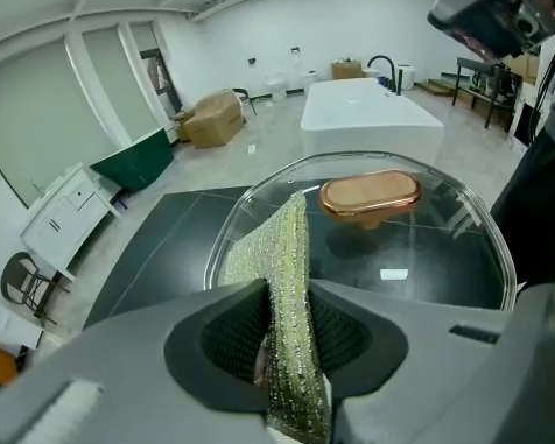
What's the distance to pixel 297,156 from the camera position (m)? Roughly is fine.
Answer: 1.7
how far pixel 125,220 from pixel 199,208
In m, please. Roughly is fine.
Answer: 2.2
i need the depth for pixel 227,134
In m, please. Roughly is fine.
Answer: 2.4
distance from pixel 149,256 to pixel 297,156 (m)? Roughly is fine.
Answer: 1.7
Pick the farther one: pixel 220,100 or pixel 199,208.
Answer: pixel 220,100
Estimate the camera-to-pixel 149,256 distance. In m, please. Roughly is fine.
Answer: 0.2
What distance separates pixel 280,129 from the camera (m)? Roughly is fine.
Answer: 2.3
